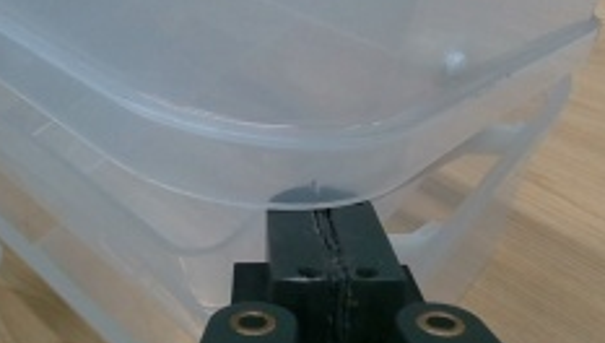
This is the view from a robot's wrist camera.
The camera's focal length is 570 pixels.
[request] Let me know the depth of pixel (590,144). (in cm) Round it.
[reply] 32 cm.
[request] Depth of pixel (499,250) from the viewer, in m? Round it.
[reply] 0.28 m.
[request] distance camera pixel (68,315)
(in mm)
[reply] 266 mm.
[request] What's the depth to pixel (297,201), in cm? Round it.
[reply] 12 cm.
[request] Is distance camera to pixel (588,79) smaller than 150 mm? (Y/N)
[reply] N.
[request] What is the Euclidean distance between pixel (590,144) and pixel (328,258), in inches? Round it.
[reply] 11 in.
